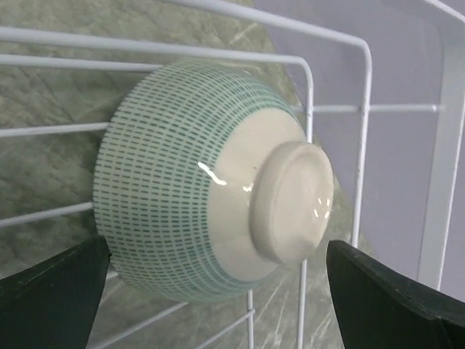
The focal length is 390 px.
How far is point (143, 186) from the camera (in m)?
0.140
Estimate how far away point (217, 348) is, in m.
0.256
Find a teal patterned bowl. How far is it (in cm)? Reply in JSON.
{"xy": [213, 190], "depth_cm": 13.8}
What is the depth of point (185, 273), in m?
0.145
